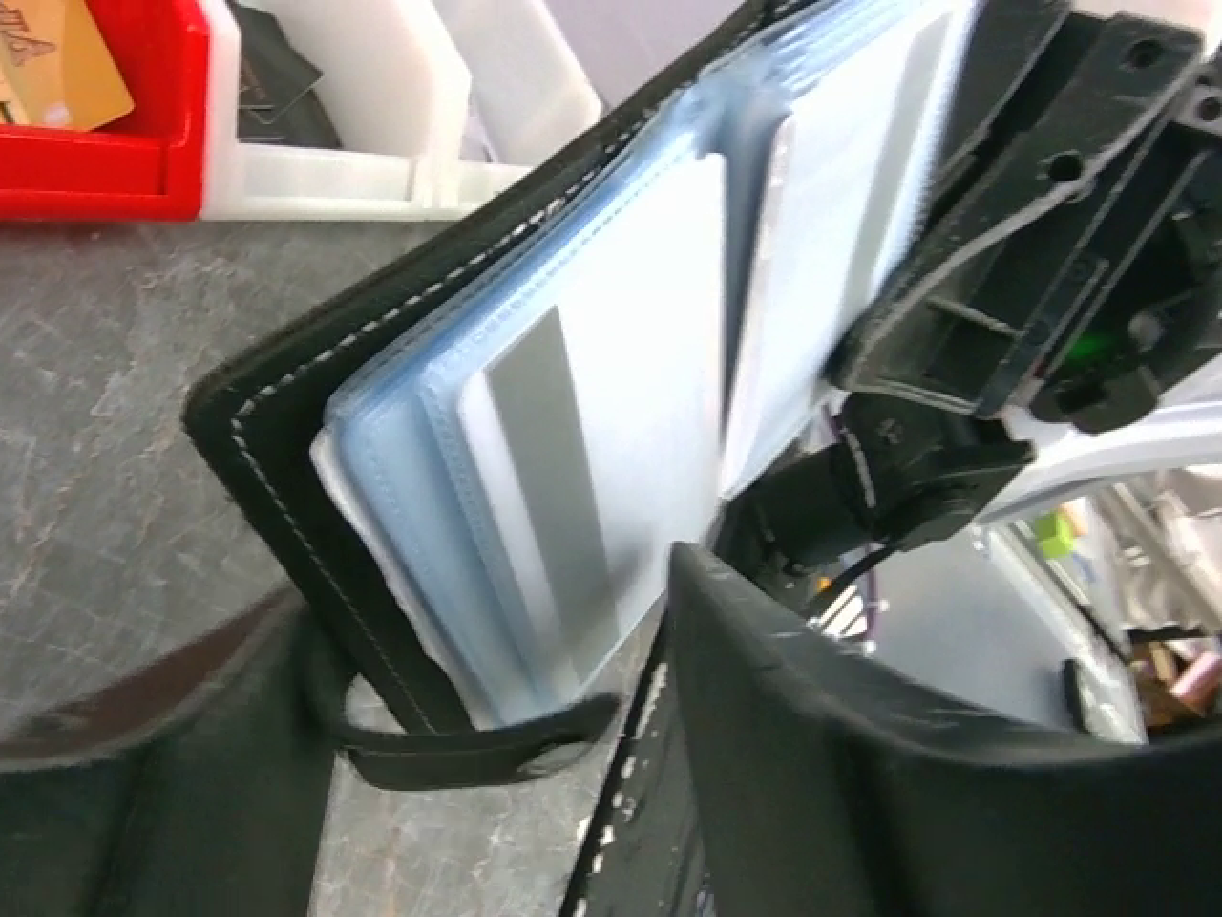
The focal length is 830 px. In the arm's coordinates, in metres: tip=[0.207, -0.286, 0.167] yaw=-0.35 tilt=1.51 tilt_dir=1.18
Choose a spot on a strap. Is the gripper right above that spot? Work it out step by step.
Strap: pixel (463, 755)
Going straight down, the gripper lands at: (510, 563)
Gap right in the picture: about -0.015 m
Gap up in the picture: about -0.038 m
Picture right, in the arm's axes = (cos(yaw), sin(yaw)) = (cos(-0.35), sin(-0.35)) = (0.939, -0.343)
Picture up, in the arm's axes = (-sin(yaw), cos(yaw)) = (0.343, 0.939)
Move = gap right * picture right + gap up * picture up = -0.015 * (0.939, -0.343) + (-0.038) * (0.343, 0.939) = (-0.027, -0.031) m
Target = tip + move = (0.207, -0.286) + (-0.027, -0.031) = (0.180, -0.317) m
Distance to move = sqrt((-0.027)^2 + (-0.031)^2) = 0.041 m
Lined up (within 0.02 m)? 0.041 >= 0.02, so no
